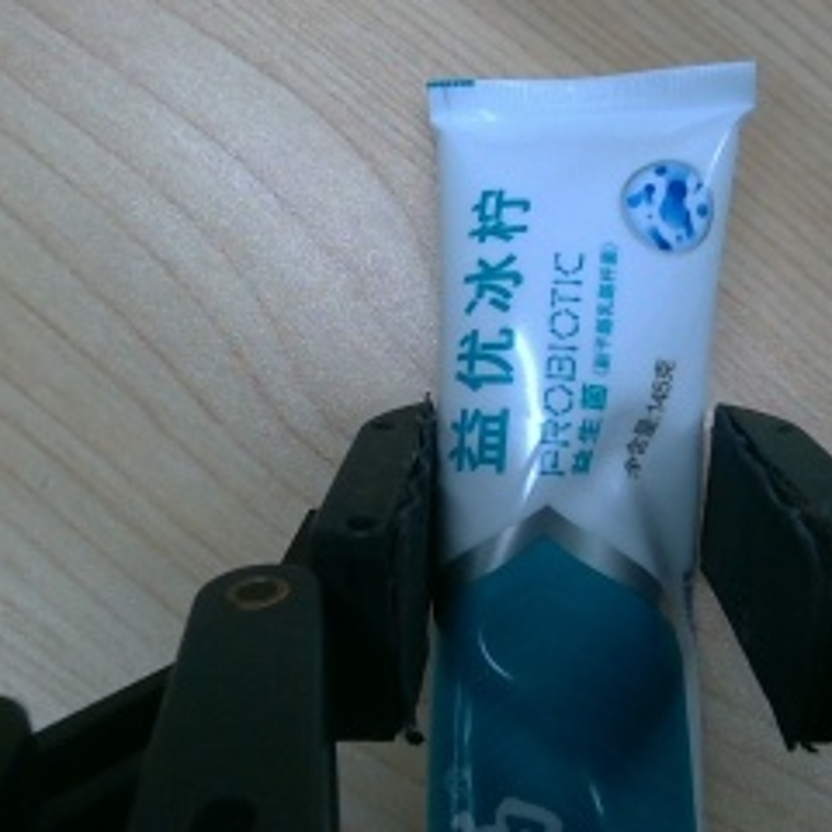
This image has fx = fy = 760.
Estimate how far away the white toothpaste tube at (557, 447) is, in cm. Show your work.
Real size ≈ 3.0 cm
Endpoints: (441, 447), (701, 447)
Size in the image = 701 - 441 = 260 px
Depth = focal length · real size / size in the image = 760 · 3.0 / 260 = 8.8 cm
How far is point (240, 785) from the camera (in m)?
0.047
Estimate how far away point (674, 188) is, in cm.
8.3
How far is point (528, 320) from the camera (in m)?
0.082
